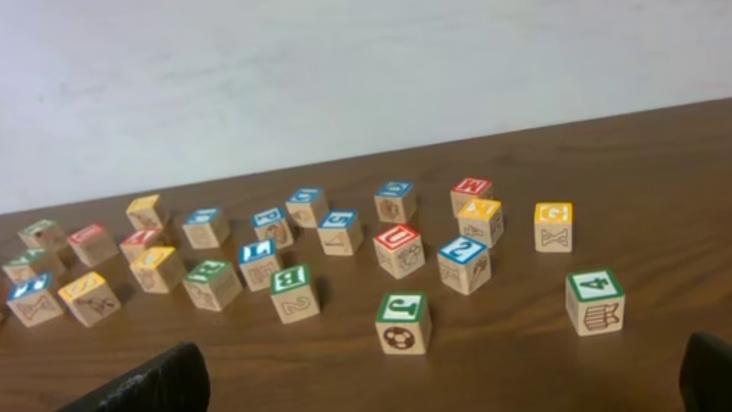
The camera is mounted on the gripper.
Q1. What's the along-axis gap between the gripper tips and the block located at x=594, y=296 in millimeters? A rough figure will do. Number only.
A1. 180

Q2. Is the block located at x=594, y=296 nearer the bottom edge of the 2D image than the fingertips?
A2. no

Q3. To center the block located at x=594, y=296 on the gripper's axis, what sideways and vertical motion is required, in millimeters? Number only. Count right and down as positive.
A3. [+101, +102]

